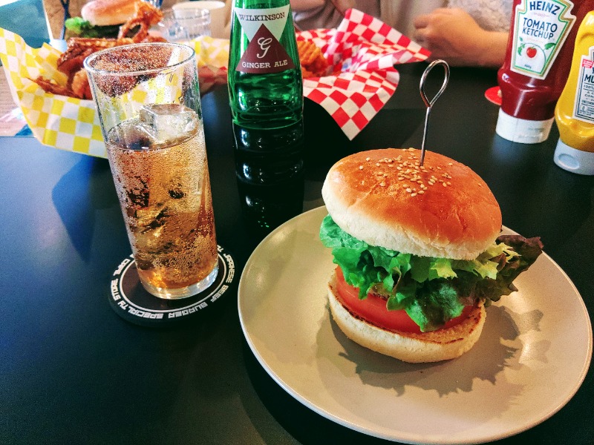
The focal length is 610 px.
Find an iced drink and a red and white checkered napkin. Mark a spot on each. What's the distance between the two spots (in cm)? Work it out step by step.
Iced drink: pixel (158, 161), depth ~ 34.6 cm
Red and white checkered napkin: pixel (359, 68), depth ~ 61.3 cm
Difference across the image ~ 18.6 cm
Depth difference = 61.3 - 34.6 = 26.7 cm
Distance = sqrt(difference across the image**2 + depth difference**2) = sqrt(18.6**2 + 26.7**2) = 32.5 cm
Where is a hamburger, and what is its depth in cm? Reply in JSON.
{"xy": [415, 252], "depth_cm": 33.5}
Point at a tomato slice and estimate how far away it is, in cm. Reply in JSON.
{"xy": [379, 308], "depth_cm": 35.8}
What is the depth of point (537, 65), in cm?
52.8
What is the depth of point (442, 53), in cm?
75.0
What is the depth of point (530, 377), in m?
0.330
